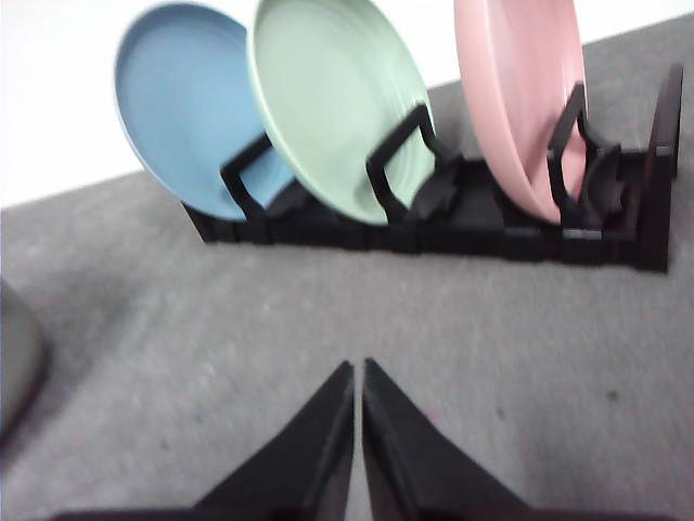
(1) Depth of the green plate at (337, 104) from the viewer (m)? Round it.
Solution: around 0.40 m
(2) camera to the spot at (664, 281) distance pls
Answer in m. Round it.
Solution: around 0.28 m
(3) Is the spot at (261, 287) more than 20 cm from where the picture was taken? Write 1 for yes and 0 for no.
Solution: 1
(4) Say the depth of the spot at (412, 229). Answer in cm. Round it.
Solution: around 36 cm
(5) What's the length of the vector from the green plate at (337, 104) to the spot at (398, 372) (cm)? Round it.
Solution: around 23 cm
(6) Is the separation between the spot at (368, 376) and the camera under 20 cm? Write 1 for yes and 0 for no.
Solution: 1
